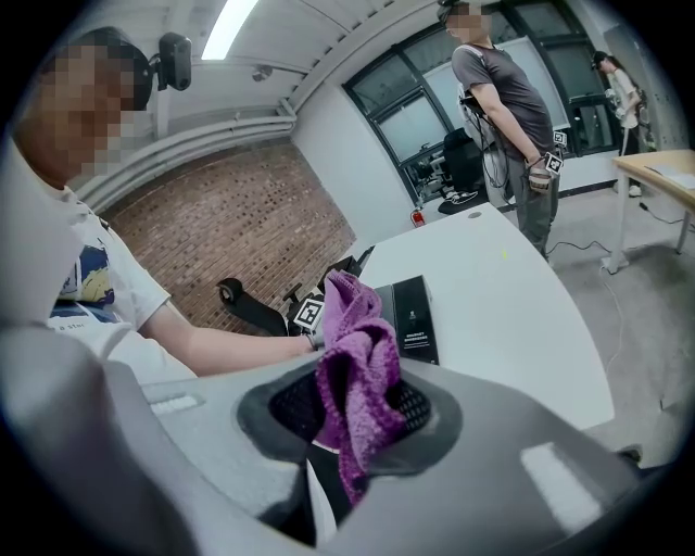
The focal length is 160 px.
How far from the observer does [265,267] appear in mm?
1706

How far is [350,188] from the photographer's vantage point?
2367 mm

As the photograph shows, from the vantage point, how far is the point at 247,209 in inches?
63.89

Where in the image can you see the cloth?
(356, 368)

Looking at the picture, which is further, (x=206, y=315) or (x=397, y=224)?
(x=397, y=224)

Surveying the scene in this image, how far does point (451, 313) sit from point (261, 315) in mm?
1219

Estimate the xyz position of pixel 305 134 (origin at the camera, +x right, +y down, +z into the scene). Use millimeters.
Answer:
(-740, -2172, 2034)

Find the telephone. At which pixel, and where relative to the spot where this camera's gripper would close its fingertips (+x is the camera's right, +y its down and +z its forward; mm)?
(415,316), offset (121, 25, 182)

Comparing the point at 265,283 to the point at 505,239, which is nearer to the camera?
the point at 505,239

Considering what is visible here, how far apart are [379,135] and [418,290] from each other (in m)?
2.513

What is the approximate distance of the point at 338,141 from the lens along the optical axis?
76.74 inches

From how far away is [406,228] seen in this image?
238.8cm

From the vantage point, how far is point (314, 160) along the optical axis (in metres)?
2.277

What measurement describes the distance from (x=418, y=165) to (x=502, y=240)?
2.279m

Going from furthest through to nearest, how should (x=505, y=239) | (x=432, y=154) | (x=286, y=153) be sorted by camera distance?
(x=286, y=153), (x=432, y=154), (x=505, y=239)

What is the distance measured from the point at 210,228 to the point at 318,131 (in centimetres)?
198.6

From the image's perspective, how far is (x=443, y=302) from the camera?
0.356m

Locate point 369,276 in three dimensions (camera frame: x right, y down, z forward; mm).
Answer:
(67, 8, 667)

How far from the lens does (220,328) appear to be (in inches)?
49.73
